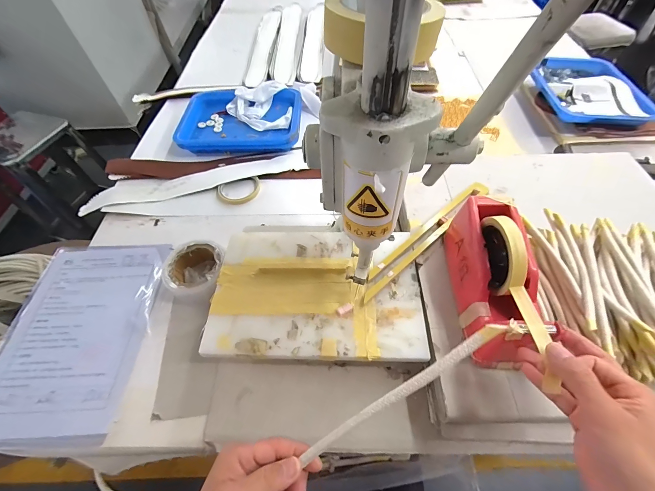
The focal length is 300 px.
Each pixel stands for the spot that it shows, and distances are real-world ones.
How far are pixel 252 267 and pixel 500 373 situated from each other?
0.357m

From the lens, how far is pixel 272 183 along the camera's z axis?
627mm

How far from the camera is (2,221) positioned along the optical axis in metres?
1.244

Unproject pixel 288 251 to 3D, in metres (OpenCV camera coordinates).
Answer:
(-0.063, 0.010, 0.473)

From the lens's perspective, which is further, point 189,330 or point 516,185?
point 516,185

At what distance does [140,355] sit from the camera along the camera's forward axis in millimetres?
443

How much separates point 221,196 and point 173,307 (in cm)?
24.5

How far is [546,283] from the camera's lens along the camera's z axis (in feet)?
1.293

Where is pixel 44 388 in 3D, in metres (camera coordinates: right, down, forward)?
(-0.393, 0.199, 0.415)

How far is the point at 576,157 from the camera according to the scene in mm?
568

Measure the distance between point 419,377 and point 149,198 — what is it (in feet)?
2.009

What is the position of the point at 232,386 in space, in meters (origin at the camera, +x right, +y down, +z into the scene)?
(-0.133, 0.197, 0.417)

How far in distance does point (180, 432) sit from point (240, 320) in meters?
0.158

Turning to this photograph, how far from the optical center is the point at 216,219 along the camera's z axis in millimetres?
591

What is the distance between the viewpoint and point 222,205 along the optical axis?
613 mm

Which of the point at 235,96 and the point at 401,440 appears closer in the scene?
the point at 401,440

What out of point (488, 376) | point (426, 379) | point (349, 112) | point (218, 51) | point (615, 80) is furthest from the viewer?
point (218, 51)

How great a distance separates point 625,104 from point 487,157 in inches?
14.92

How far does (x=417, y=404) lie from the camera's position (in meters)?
0.399

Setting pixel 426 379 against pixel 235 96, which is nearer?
pixel 426 379

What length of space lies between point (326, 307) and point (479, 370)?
0.207m

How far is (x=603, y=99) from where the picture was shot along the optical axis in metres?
0.680

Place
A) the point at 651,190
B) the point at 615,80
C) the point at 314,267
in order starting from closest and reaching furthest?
the point at 314,267, the point at 651,190, the point at 615,80
